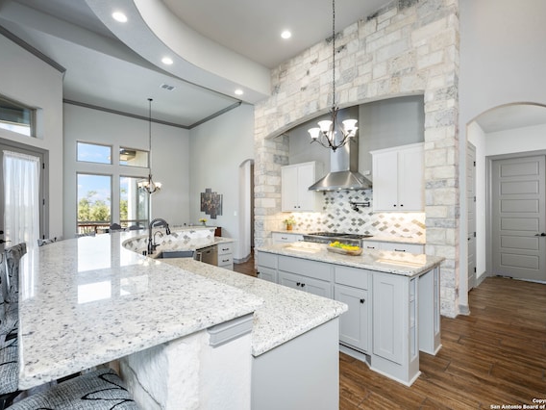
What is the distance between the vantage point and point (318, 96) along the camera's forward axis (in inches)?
196

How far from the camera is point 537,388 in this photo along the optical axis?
6.97 ft

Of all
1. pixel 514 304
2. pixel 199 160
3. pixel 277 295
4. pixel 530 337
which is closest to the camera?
pixel 277 295

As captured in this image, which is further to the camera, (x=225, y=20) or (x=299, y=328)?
(x=225, y=20)

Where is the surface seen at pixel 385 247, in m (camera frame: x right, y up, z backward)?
(1.71, -0.65, -4.26)

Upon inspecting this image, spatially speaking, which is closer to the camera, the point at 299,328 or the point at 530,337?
the point at 299,328

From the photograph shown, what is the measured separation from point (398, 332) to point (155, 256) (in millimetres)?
2446

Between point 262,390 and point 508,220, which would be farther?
point 508,220

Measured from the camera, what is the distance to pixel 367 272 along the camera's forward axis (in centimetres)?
236

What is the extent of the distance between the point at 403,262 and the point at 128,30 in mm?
4218

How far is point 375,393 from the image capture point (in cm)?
208

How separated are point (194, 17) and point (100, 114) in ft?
14.8

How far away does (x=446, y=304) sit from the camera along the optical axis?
11.5ft

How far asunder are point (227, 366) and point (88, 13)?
17.0ft

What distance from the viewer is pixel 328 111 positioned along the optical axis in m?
4.98

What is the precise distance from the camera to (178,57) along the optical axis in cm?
422

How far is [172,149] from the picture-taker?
855 cm

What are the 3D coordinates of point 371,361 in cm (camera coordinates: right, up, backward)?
(83, -132, -237)

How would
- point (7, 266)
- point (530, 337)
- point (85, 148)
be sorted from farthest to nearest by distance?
point (85, 148), point (530, 337), point (7, 266)

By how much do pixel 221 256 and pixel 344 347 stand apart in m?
2.44

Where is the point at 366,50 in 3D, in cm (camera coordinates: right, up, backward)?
(143, 237, -429)

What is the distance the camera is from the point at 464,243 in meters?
3.71

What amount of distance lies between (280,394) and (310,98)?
16.1 feet
